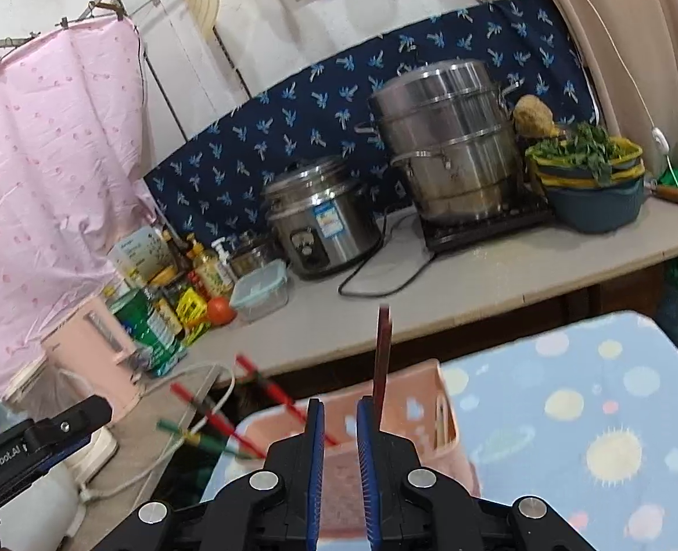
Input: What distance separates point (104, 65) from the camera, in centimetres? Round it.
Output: 88 cm
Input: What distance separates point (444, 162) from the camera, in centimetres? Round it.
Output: 63 cm
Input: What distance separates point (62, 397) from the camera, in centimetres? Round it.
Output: 59 cm
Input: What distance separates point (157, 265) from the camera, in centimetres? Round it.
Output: 110 cm
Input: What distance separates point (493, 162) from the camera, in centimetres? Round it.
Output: 63 cm
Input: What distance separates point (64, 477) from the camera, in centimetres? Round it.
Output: 36 cm
